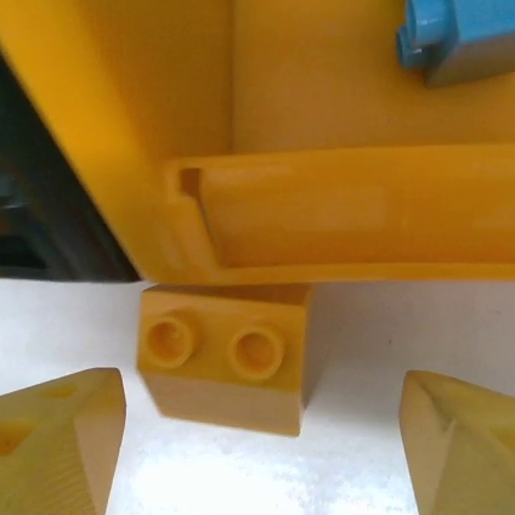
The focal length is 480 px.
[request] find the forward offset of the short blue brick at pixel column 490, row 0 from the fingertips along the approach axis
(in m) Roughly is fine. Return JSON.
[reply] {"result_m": 0.01}
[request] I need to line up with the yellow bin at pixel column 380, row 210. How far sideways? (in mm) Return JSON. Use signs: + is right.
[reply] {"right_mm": 17}
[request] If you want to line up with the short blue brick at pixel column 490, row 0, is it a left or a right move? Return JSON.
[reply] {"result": "right"}
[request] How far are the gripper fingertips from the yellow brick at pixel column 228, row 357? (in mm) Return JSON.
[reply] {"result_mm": 15}
